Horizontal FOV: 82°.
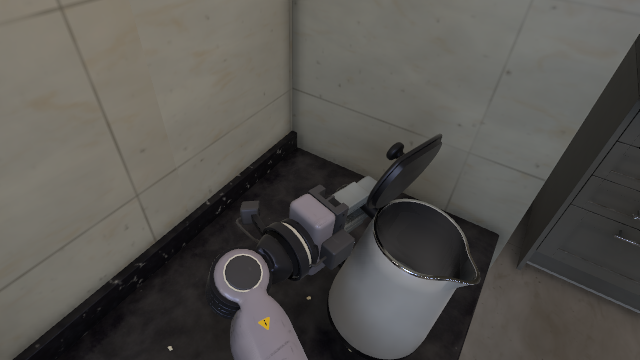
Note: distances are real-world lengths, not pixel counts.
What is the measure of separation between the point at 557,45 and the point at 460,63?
0.480ft

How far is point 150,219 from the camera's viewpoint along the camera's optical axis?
0.666 meters

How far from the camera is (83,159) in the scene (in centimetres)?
50.9

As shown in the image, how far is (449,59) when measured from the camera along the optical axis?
26.17 inches

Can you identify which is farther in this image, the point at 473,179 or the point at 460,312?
the point at 473,179

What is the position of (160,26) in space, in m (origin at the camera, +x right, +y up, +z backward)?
(-0.229, 0.220, -0.530)

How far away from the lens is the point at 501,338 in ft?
4.718

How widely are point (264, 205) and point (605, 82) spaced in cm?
66.5

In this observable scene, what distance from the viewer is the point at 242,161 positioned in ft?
2.774

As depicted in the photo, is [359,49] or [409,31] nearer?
[409,31]

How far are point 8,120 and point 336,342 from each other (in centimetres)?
55.2

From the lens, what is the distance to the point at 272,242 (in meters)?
0.387

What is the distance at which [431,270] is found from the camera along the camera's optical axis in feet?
1.799

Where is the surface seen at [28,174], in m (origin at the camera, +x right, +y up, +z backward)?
(-0.359, 0.007, -0.455)

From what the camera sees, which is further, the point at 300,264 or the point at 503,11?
the point at 503,11

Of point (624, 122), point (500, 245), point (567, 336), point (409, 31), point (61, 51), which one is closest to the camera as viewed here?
point (61, 51)

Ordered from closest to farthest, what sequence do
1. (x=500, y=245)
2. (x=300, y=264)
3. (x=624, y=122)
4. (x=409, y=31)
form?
(x=300, y=264) → (x=409, y=31) → (x=500, y=245) → (x=624, y=122)

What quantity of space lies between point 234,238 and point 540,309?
139.9cm

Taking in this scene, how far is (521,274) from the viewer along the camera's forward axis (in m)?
1.660

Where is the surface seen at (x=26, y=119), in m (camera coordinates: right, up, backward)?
(-0.341, 0.070, -0.429)

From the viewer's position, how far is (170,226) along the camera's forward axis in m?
0.720

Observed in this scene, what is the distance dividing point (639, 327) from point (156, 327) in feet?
6.021

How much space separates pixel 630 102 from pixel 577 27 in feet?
2.755
